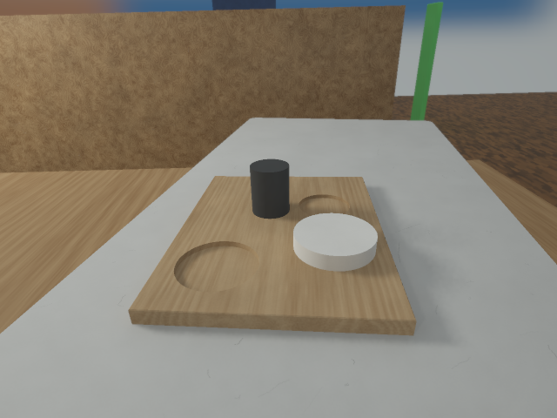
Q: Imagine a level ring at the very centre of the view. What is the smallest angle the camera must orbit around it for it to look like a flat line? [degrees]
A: 27°
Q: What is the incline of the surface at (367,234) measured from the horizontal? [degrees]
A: 0°
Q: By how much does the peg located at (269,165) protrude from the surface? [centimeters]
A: 4 centimeters
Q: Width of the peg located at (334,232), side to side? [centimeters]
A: 5 centimeters
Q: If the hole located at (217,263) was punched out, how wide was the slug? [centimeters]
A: 5 centimeters
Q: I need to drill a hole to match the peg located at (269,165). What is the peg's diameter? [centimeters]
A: 3 centimeters
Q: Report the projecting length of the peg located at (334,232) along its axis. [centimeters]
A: 1 centimeter
